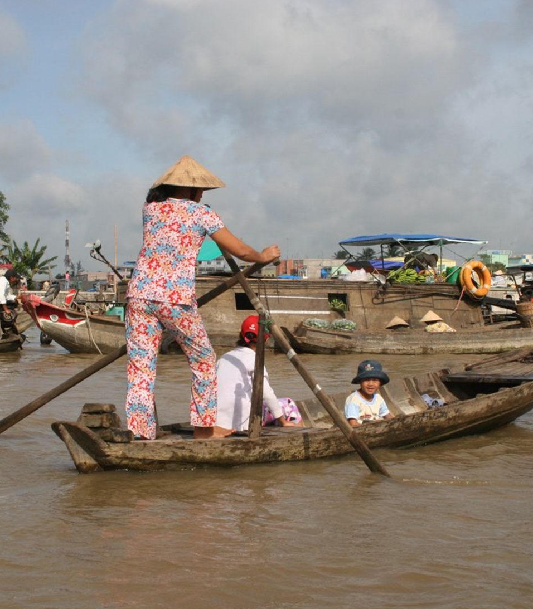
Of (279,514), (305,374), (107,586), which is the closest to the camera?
(107,586)

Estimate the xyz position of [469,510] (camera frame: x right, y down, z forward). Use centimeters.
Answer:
(118, 120, 444)

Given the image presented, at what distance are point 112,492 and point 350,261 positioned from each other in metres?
15.7

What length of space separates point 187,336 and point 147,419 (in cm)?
60

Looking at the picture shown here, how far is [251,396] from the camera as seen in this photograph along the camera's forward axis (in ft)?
17.3

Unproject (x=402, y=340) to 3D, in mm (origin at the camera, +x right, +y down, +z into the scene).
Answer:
(2852, 750, 16028)

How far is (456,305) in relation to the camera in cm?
1809

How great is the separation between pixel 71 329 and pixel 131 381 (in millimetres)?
11471

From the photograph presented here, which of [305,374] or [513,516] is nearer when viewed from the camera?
[513,516]

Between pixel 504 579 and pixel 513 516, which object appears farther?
pixel 513 516

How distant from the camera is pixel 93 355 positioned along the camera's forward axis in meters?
16.0

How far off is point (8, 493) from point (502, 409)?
412 centimetres

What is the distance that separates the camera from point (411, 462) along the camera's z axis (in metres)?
5.75

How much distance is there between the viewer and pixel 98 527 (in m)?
4.00

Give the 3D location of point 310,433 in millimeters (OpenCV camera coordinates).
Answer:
(306, 906, 5343)

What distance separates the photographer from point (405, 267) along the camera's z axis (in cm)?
1861

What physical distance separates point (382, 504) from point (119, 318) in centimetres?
1455

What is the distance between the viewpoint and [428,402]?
7.38m

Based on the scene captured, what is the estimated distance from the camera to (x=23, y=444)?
6238mm

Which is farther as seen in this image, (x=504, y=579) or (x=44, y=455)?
(x=44, y=455)

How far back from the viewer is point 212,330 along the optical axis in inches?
668

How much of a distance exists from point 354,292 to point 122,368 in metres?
6.52

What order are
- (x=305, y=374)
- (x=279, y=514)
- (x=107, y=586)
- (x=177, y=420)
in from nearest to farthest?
(x=107, y=586) → (x=279, y=514) → (x=305, y=374) → (x=177, y=420)
